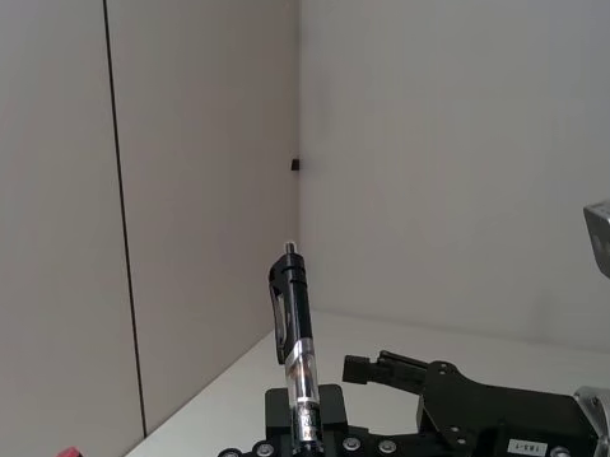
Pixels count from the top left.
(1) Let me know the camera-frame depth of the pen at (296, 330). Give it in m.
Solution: ~0.175 m
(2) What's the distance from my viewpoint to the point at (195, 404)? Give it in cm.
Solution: ~58.2 cm
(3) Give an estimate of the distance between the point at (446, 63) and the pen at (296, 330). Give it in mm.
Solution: ~639 mm
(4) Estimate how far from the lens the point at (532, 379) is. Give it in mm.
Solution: ~671 mm
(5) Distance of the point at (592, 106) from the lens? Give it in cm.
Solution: ~66.9 cm
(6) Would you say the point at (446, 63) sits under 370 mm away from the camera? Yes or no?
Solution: no
